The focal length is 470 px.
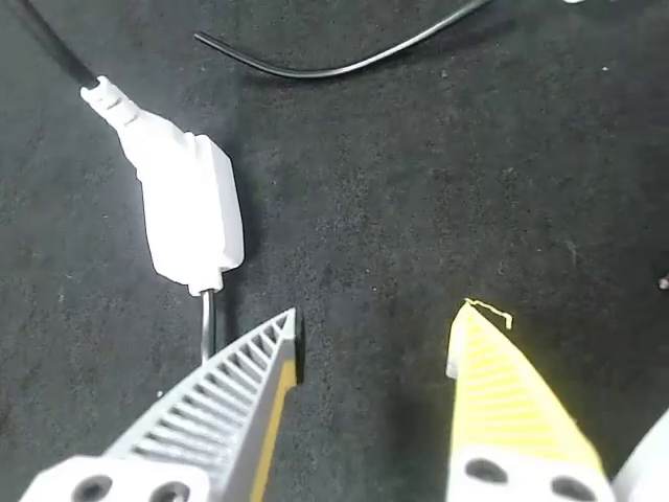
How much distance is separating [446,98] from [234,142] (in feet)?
0.268

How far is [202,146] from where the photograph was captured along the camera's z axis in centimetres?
16.7

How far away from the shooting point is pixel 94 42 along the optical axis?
0.748 ft

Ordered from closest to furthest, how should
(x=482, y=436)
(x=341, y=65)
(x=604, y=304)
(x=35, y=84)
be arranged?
(x=482, y=436) < (x=604, y=304) < (x=341, y=65) < (x=35, y=84)

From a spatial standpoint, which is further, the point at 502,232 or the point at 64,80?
the point at 64,80

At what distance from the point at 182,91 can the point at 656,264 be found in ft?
0.600

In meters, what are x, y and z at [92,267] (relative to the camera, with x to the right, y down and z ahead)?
(-0.093, 0.009, 0.192)

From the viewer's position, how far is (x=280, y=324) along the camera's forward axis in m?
0.120

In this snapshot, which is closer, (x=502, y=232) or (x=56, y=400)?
(x=502, y=232)

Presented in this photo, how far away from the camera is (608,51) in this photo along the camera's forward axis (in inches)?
6.11

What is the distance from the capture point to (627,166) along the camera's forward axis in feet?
0.472

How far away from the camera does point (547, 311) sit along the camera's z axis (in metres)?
0.139

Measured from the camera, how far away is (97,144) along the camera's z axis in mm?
209

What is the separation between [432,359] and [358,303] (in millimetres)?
29

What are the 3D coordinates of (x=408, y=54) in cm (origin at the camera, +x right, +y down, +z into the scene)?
(3.2, -7.0, 17.6)

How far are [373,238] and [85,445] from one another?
126 millimetres

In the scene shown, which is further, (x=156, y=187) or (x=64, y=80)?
(x=64, y=80)

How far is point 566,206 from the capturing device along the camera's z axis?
14.6cm

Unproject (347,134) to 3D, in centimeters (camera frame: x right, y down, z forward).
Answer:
(0.9, -4.0, 17.4)

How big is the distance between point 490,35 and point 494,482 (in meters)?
0.149

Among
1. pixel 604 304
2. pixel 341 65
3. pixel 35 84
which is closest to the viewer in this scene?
pixel 604 304

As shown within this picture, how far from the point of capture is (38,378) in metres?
0.185

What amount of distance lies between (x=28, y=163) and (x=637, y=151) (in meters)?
0.241
